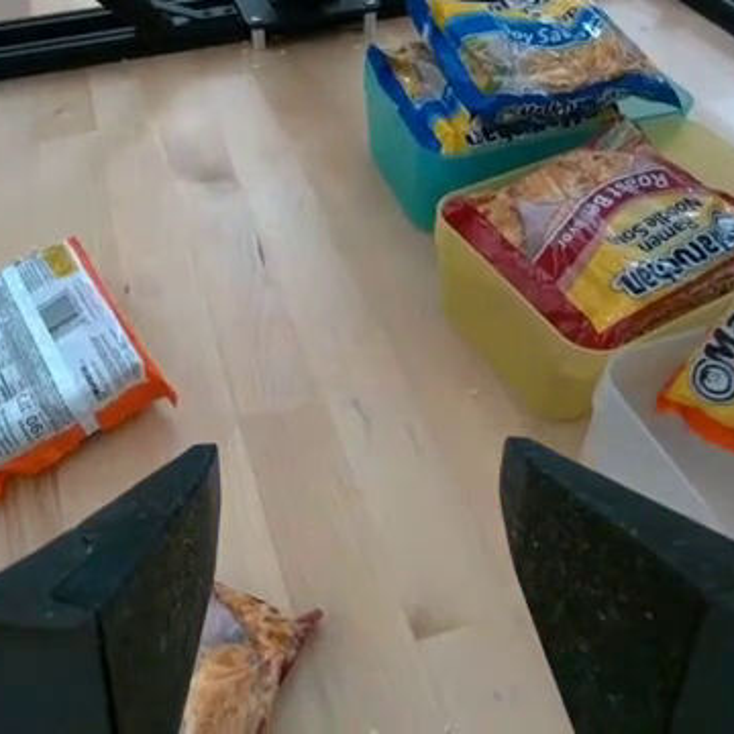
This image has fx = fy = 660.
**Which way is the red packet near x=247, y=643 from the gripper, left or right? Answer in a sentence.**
For alignment with the red packet near x=247, y=643, the direction of travel is left.

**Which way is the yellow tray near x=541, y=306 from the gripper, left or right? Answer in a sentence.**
For alignment with the yellow tray near x=541, y=306, the direction of travel is right.

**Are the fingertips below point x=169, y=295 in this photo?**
Yes.

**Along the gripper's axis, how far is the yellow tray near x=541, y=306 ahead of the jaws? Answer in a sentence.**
The gripper's remaining advance to be level with the yellow tray near x=541, y=306 is 206 millimeters.

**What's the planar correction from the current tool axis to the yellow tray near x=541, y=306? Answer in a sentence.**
Aligning the claw with the yellow tray near x=541, y=306 in the gripper frame takes 104 millimeters right and 27 millimeters down.

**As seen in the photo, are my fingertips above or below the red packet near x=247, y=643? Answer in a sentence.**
The fingertips appear above the red packet near x=247, y=643 in the photo.

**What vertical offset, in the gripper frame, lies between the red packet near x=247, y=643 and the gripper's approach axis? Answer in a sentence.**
In the wrist view, the vertical jog that puts the tool tip in line with the red packet near x=247, y=643 is 128 millimeters down.

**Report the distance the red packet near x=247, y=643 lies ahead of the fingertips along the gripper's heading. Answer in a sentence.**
Projected onto the approach axis, the distance from the fingertips to the red packet near x=247, y=643 comes to 100 millimeters.

